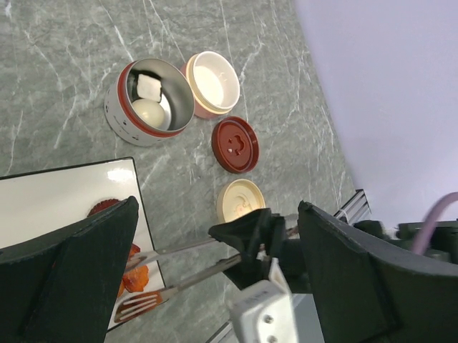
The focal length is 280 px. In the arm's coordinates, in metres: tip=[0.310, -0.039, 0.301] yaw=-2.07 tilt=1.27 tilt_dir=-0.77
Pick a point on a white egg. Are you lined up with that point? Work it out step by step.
White egg: pixel (148, 110)
Spot straight below the gripper: (79, 234)
Error right in the picture ≈ 0.051 m
Error up in the picture ≈ 0.174 m
Picture right, in the arm's axes = (cos(yaw), sin(yaw)) = (cos(-2.07), sin(-2.07)) = (-0.479, -0.878)
Picture up, in the arm's axes = (-sin(yaw), cos(yaw)) = (0.878, -0.479)
Move = error right × picture right + error up × picture up = 0.051 × (-0.479, -0.878) + 0.174 × (0.878, -0.479) = (0.128, -0.128) m
Goal = tip + move = (0.310, -0.039) + (0.128, -0.128) = (0.438, -0.167) m
Distance to move = √(0.128² + (-0.128)²) = 0.181 m
Lined up (within 0.02 m)? 0.181 ≥ 0.02, so no
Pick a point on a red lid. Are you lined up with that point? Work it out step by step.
Red lid: pixel (234, 139)
Spot straight below the gripper: (79, 234)
Error right in the picture ≈ 0.262 m
Error up in the picture ≈ 0.205 m
Picture right, in the arm's axes = (cos(yaw), sin(yaw)) = (cos(-2.07), sin(-2.07)) = (-0.479, -0.878)
Picture up, in the arm's axes = (-sin(yaw), cos(yaw)) = (0.878, -0.479)
Move = error right × picture right + error up × picture up = 0.262 × (-0.479, -0.878) + 0.205 × (0.878, -0.479) = (0.054, -0.328) m
Goal = tip + move = (0.310, -0.039) + (0.054, -0.328) = (0.364, -0.367) m
Distance to move = √(0.054² + (-0.328)²) = 0.332 m
Lined up (within 0.02 m)? 0.332 ≥ 0.02, so no
